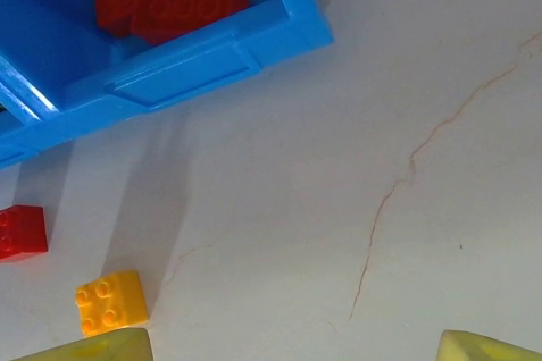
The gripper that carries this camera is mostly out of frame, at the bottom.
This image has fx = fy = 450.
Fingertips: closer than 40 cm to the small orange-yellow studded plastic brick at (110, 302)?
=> yes
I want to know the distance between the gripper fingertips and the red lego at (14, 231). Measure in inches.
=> 10.1 in
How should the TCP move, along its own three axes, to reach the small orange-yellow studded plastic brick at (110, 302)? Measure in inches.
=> left: 4.0 in, down: 3.8 in, forward: 4.9 in
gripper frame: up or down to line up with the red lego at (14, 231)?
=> down
